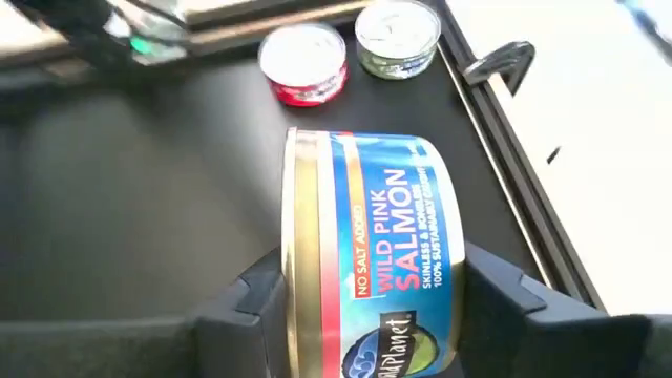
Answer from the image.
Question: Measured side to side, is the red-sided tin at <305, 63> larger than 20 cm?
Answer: No.

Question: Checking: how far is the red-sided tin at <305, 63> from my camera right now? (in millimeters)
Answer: About 336 mm.

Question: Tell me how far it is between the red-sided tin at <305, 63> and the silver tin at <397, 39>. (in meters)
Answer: About 0.10 m.

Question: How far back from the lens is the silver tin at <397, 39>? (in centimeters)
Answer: About 34 cm.

